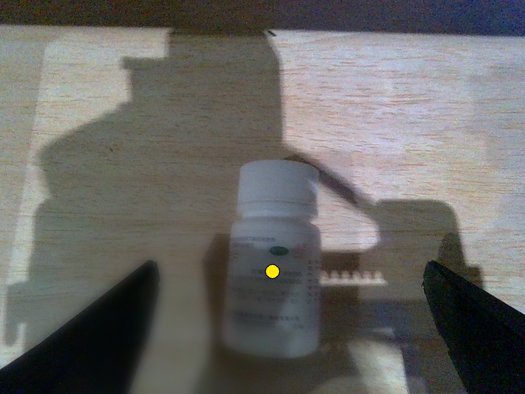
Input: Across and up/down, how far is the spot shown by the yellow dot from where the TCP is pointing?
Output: 0.5 centimetres to the left and 0.6 centimetres up
